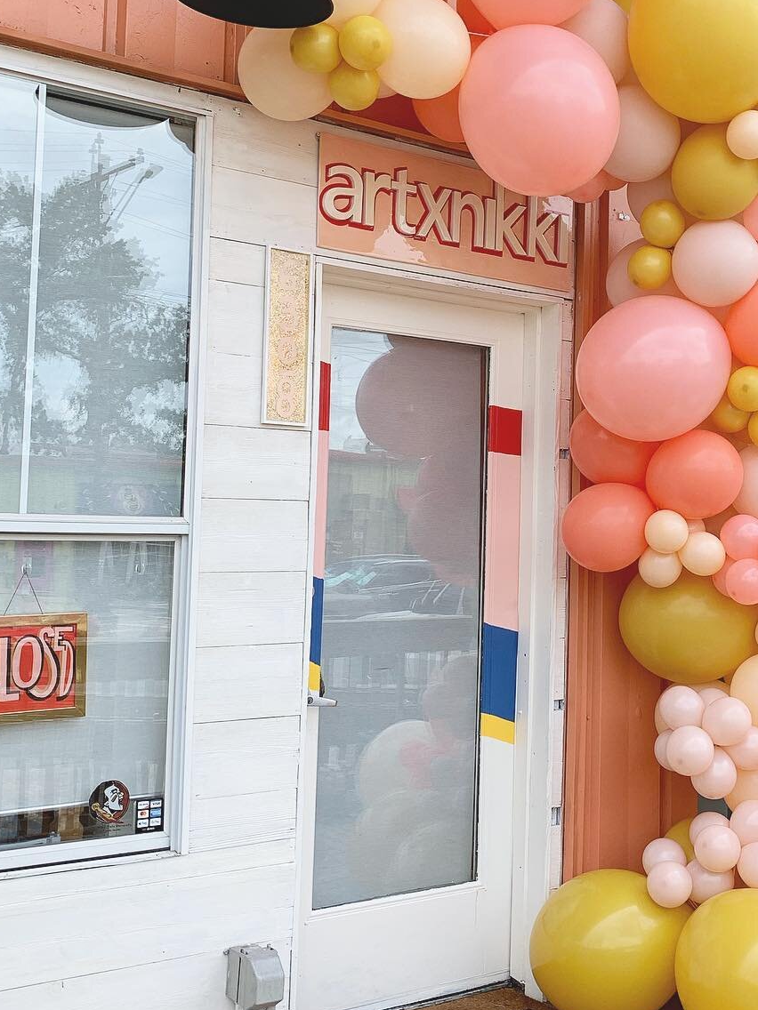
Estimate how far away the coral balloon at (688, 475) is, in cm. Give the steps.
Opposite edges: (645, 475), (743, 475)
Real size: about 25.0 cm
Size in the image = 743 - 645 = 98 px
Focal length: about 1320 px
Depth = focal length * real size / size in the image = 1320 * 25.0 / 98 = 336.7 cm
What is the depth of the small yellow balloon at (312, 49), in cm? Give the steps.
Opposite edges: (323, 23), (323, 75)
Real size: about 11.8 cm
Size in the image = 75 - 23 = 52 px
Depth = focal length * real size / size in the image = 1320 * 11.8 / 52 = 299.5 cm
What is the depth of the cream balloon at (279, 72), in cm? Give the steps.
Opposite edges: (237, 76), (324, 76)
Real size: about 20.3 cm
Size in the image = 324 - 237 = 87 px
Depth = focal length * real size / size in the image = 1320 * 20.3 / 87 = 308.0 cm
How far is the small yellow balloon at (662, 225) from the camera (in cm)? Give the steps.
Opposite edges: (663, 199), (663, 249)
Real size: about 13.1 cm
Size in the image = 249 - 199 = 50 px
Depth = focal length * real size / size in the image = 1320 * 13.1 / 50 = 345.8 cm
